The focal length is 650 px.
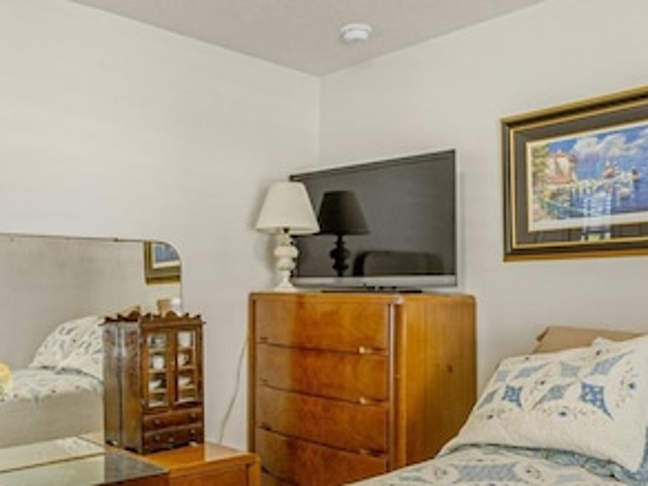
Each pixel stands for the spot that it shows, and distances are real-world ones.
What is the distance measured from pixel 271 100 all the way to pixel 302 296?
3.98 feet

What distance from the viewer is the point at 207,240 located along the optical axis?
3305 mm

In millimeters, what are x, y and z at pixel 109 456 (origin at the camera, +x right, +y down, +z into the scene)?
(-909, 908, 2668)

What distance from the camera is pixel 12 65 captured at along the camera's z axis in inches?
106

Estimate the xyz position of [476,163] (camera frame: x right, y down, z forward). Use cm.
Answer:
(71, -36, 310)

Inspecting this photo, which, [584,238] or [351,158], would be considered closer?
[584,238]

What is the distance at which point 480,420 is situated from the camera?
211 centimetres

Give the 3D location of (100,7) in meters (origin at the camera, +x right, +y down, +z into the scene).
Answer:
(-0.99, -1.03, 2.94)

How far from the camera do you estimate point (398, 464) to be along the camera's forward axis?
261cm

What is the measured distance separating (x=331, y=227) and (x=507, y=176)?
93cm

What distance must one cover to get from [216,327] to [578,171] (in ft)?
6.07

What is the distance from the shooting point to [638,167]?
8.36 ft

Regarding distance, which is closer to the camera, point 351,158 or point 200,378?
point 200,378

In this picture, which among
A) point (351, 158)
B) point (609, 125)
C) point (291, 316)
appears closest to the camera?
point (609, 125)

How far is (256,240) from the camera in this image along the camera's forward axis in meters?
3.55

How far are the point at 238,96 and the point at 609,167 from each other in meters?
1.88

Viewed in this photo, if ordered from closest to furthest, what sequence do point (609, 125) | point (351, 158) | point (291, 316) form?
point (609, 125), point (291, 316), point (351, 158)

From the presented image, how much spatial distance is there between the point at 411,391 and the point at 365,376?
0.21m

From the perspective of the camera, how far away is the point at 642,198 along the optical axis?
8.31 feet

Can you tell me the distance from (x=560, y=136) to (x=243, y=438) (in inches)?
84.7

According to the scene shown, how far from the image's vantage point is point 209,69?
3.38 metres

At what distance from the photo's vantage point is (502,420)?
204 centimetres

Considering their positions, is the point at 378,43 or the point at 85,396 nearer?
the point at 85,396
